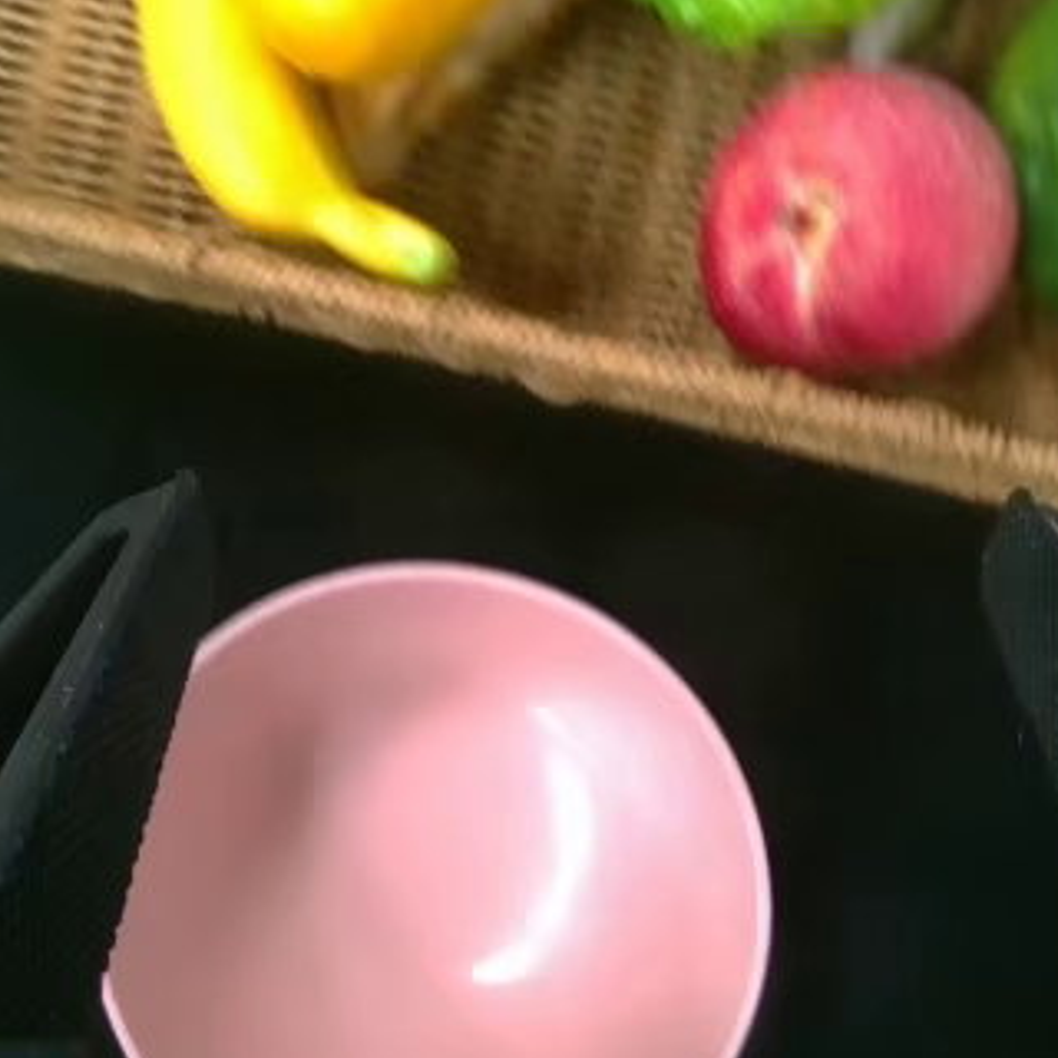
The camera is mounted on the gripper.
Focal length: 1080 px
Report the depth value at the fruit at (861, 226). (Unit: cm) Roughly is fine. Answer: 22 centimeters.
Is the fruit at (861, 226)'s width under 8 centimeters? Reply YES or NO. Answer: YES.
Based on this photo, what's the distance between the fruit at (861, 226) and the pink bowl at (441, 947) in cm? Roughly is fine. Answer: 21 centimeters.
